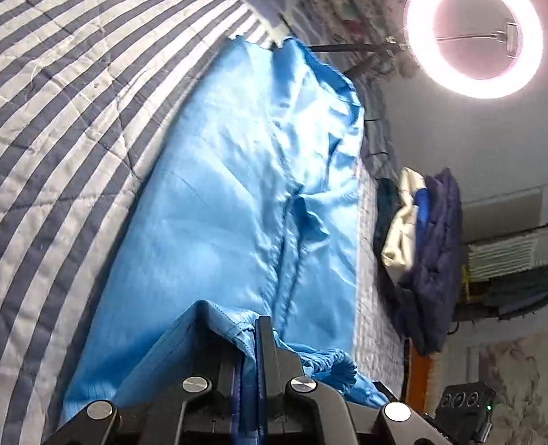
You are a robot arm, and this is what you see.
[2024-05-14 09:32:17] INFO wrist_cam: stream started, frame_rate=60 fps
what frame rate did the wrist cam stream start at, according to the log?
60 fps
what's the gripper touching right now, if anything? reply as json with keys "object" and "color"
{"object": "cloth", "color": "blue"}
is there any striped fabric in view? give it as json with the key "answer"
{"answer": "yes"}
How far is the spot at column 140, row 412 to the garment located at column 236, row 192?
20 centimeters
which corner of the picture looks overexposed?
the top right corner
Judge whether the garment located at column 236, row 192 lies more than 19 centimeters away from the camera. Write 1 for yes and 0 for no.
1
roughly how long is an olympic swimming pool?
50 metres
